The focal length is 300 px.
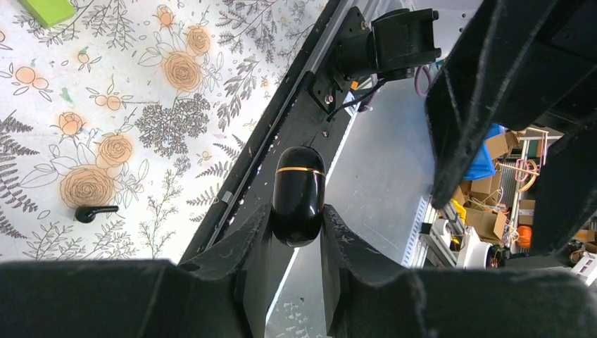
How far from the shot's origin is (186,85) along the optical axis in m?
0.323

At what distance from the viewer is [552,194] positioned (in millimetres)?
145

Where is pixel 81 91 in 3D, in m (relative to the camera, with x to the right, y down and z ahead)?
(-0.188, -0.069, 0.257)

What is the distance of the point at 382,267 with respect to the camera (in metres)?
0.074

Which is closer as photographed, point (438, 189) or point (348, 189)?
point (438, 189)

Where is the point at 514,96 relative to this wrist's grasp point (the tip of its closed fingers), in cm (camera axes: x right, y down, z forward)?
(11.9, -6.0, 1.4)

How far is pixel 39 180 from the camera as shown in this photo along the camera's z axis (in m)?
0.240

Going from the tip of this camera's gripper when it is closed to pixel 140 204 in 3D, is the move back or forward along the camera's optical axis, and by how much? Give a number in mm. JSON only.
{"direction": "forward", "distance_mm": 145}

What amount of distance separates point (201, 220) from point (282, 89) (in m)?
0.209

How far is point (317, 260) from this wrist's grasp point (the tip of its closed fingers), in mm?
353

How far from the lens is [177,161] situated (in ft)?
1.045

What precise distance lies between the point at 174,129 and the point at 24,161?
0.405 feet

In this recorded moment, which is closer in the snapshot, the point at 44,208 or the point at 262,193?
the point at 44,208

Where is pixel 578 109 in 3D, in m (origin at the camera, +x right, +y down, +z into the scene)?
(0.155, -0.035, 0.167)

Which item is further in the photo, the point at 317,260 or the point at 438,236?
the point at 438,236

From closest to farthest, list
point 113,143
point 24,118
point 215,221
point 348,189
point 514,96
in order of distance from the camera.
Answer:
point 514,96, point 24,118, point 113,143, point 215,221, point 348,189

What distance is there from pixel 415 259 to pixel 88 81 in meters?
0.731

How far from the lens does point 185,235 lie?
32.7 centimetres

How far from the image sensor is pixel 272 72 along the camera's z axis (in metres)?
0.405

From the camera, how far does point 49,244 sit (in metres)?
0.245

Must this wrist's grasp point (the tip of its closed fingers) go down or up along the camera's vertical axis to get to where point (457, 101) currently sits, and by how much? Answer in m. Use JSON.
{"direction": "up", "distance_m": 0.054}

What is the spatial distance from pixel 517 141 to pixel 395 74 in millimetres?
3075

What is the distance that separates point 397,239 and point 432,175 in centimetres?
23.3

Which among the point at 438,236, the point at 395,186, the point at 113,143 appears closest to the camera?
the point at 113,143

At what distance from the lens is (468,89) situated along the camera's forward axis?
15.0 centimetres

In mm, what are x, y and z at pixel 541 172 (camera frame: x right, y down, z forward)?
(129, 0, 160)

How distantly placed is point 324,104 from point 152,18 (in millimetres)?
255
